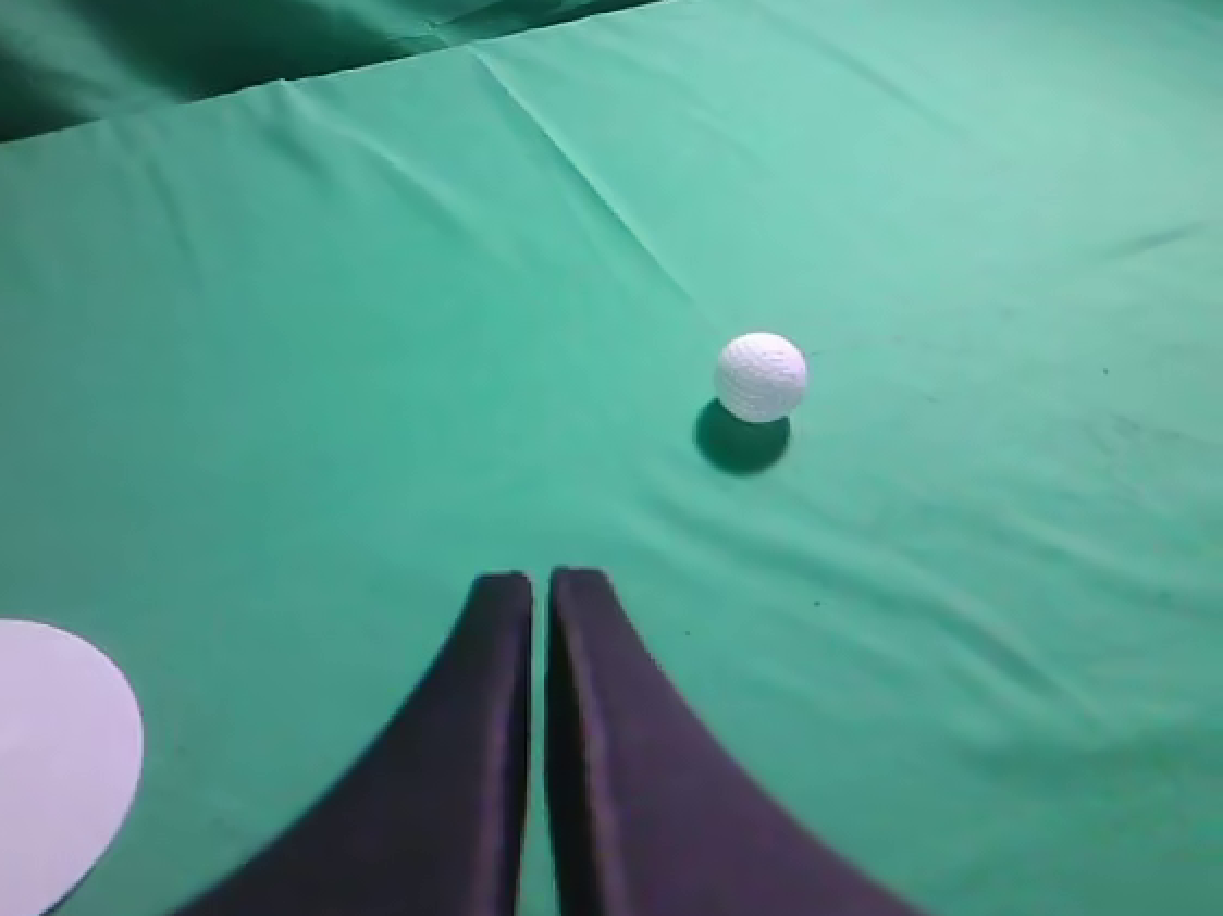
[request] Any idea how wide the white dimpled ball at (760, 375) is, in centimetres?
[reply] Probably around 3.7 centimetres.
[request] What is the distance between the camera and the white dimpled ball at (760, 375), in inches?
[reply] Depth: 17.9 inches.
